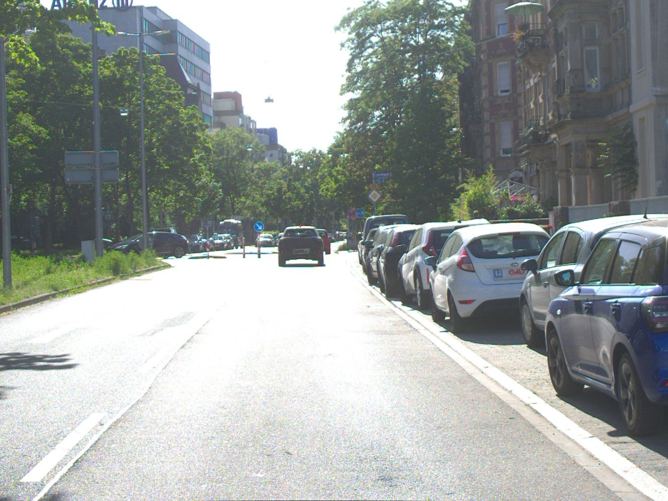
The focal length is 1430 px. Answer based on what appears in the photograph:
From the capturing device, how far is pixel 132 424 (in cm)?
1078

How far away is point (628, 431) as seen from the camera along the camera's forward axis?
411 inches

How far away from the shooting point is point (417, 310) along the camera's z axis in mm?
24635

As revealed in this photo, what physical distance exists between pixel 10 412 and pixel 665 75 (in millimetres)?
28985

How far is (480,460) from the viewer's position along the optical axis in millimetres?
9165

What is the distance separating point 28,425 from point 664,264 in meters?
4.87

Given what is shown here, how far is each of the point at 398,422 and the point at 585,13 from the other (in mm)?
35494

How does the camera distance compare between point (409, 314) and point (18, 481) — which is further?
point (409, 314)

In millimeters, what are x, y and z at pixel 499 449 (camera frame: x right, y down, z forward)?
(1120, 1336, 9705)

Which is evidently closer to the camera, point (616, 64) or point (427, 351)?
point (427, 351)

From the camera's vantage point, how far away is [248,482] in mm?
8426

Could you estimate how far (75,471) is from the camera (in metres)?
8.76

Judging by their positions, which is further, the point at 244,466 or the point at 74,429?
the point at 74,429

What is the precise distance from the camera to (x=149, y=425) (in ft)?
35.8

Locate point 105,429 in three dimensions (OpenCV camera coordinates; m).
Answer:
(-1.70, 1.32, 10.57)

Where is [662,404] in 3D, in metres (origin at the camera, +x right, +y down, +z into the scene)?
(2.22, 1.03, 9.72)

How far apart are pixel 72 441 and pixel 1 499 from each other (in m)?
2.03

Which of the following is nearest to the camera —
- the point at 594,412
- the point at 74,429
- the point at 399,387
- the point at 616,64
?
the point at 74,429

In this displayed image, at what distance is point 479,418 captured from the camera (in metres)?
11.2

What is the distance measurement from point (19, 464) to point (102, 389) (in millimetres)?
4049

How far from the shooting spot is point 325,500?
7869 millimetres

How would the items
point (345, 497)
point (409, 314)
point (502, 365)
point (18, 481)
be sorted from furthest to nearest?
point (409, 314), point (502, 365), point (18, 481), point (345, 497)

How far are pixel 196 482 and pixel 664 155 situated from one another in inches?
1239
